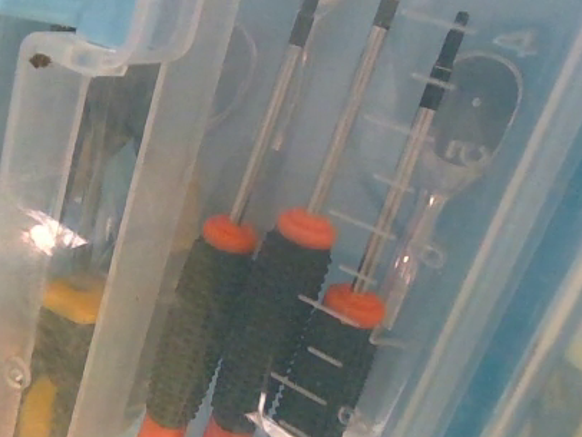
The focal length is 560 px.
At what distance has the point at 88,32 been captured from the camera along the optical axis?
132mm

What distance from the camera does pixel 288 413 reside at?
17.6 cm

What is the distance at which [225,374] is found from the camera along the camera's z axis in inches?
6.90

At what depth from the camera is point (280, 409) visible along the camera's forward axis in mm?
175

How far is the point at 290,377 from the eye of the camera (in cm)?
17.6

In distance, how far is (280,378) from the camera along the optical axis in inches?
6.93

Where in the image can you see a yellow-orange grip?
[35,399]
